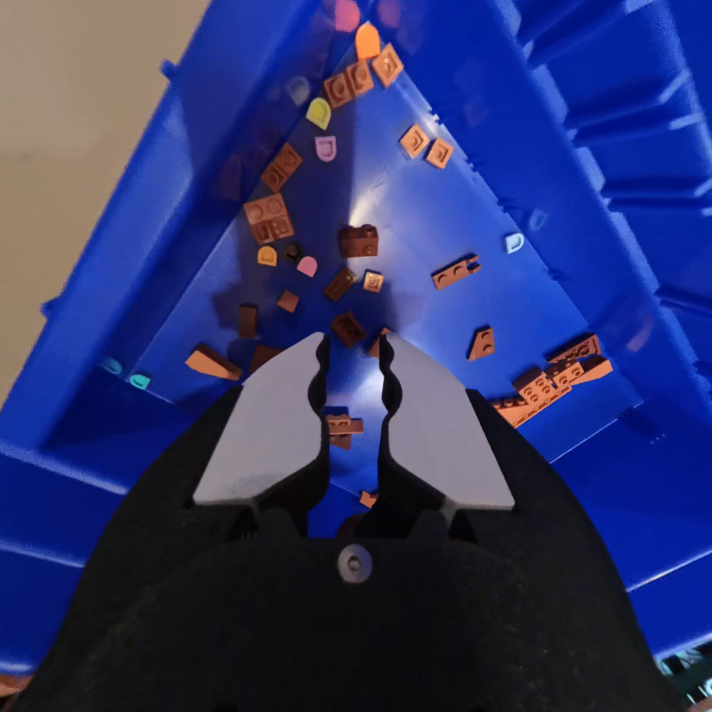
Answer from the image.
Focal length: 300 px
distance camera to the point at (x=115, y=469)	12.6 cm.
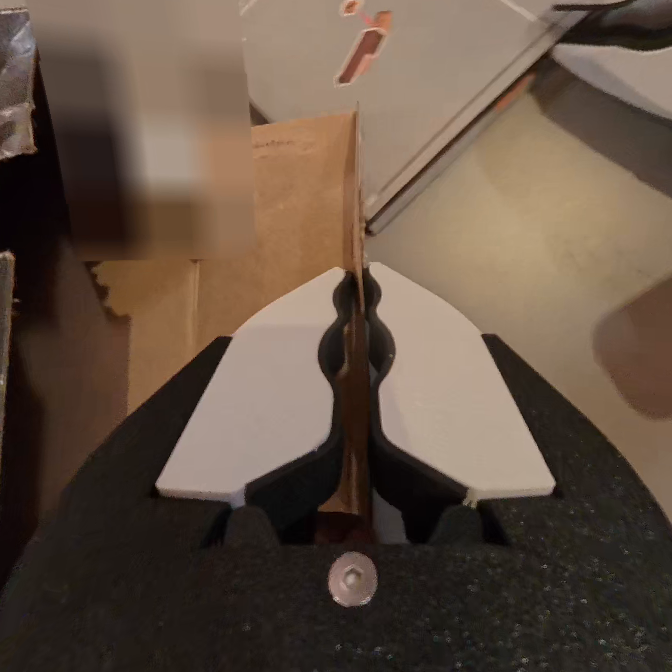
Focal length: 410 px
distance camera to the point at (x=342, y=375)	15.2 cm.
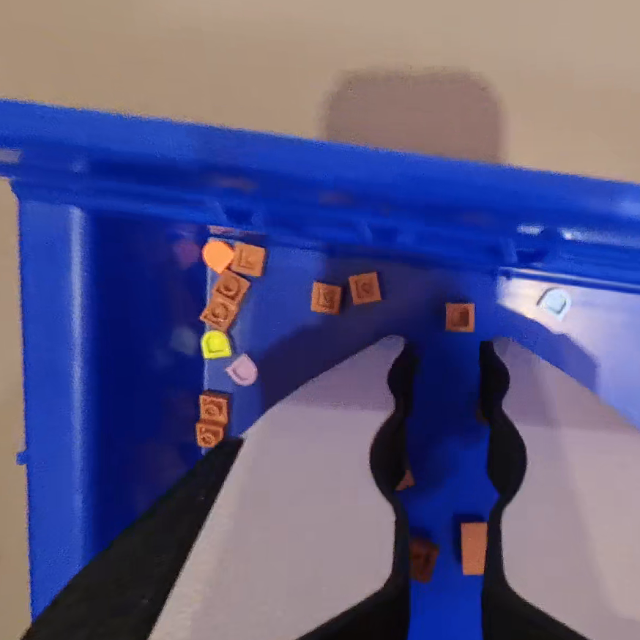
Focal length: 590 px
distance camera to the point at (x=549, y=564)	6.7 cm.
